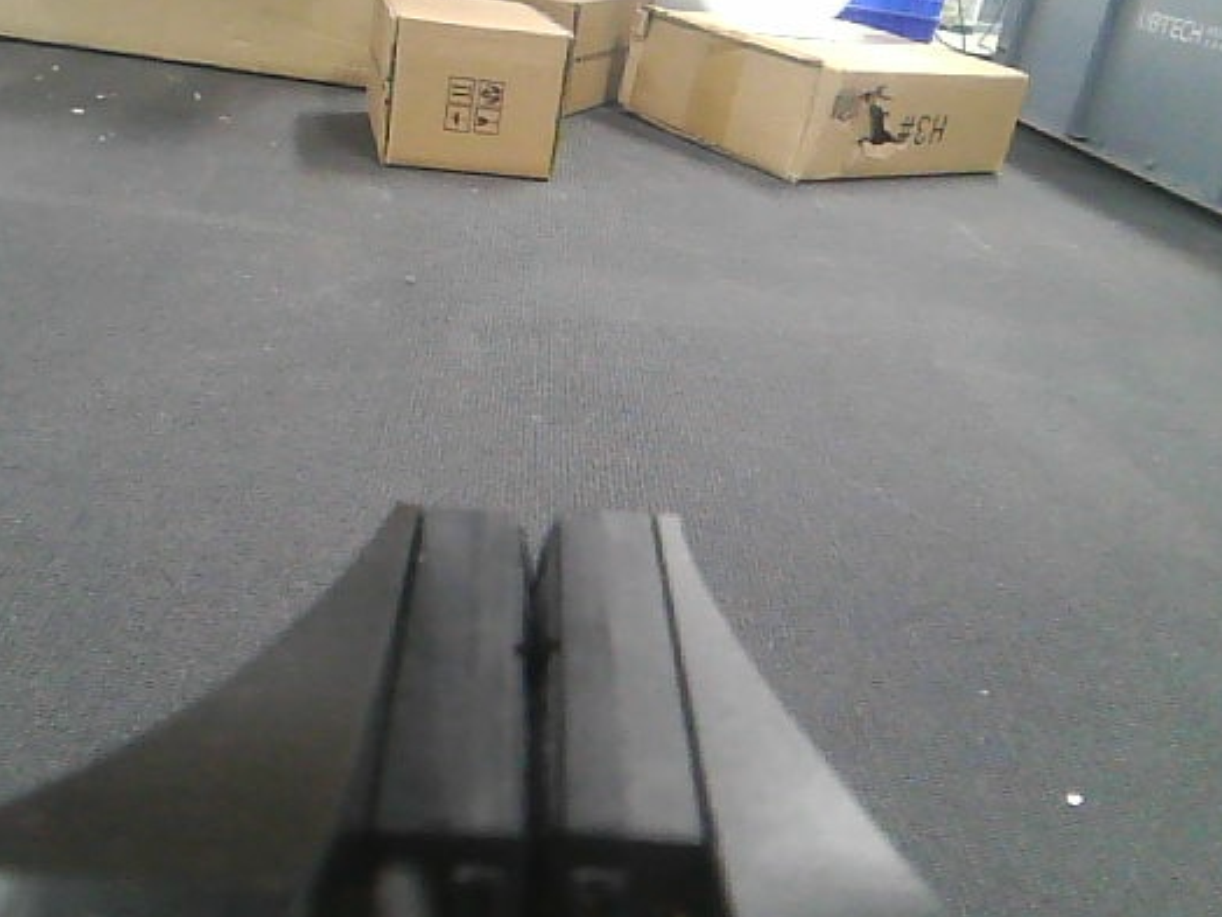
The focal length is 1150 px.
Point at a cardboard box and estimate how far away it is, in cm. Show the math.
Pixel: (854, 101)
Edge pixels: (624, 85), (1014, 118)
Apparent size = √((1014 - 624)² + (118 - 85)²) = 391 px
Physical size ≈ 32.5 cm
Distance from the camera = focal length · physical size / apparent size = 1150 · 32.5 / 391 = 95.6 cm
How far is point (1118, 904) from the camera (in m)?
0.272
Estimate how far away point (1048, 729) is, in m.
0.328
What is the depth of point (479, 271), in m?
0.601
